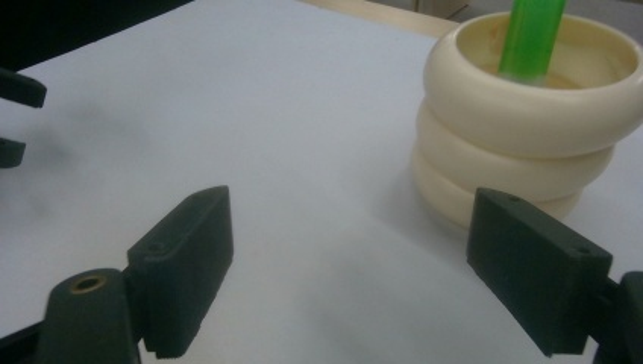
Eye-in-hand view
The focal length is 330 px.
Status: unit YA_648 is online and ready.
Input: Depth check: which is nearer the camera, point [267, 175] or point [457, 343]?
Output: That's point [457, 343].
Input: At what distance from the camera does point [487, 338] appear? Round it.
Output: The depth is 7 in.
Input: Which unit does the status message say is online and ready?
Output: The unit that is online and ready is YA_648.
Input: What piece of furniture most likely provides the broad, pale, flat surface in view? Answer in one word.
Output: Table
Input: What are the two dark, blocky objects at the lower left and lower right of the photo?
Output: They are the fingers of a gripper.
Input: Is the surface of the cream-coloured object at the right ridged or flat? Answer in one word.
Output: Ridged
